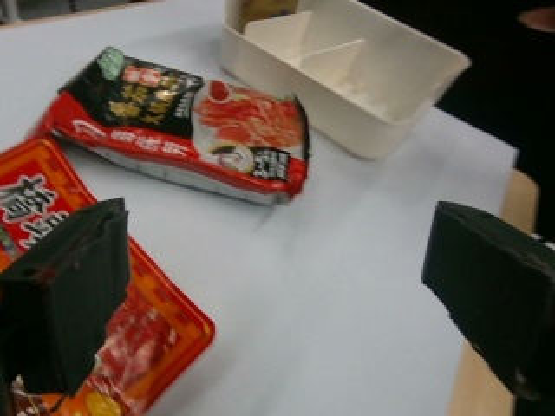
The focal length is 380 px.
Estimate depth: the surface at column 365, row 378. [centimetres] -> Estimated at 22.4 centimetres.
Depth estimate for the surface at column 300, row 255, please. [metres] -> It's about 0.273 metres away.
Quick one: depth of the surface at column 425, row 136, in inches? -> That's 18.3 inches.
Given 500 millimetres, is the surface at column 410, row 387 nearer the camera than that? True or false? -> true
